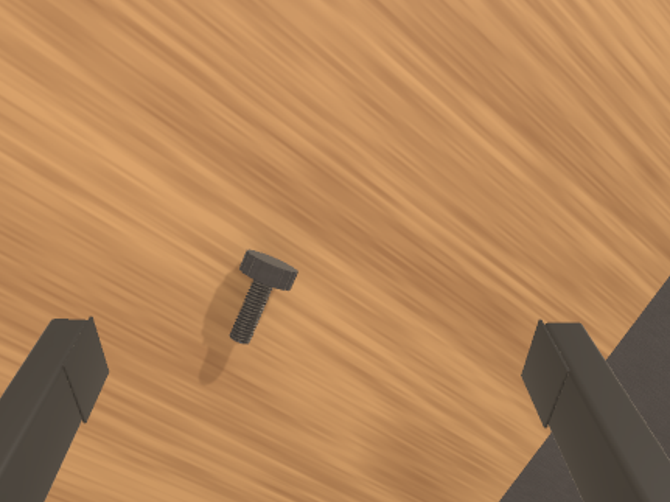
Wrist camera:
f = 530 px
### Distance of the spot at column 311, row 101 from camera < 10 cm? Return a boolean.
False

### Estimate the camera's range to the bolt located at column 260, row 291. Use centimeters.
17.7

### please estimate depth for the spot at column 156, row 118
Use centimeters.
16.8

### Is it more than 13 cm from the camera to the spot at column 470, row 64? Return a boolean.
True

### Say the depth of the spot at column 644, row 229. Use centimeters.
23.5

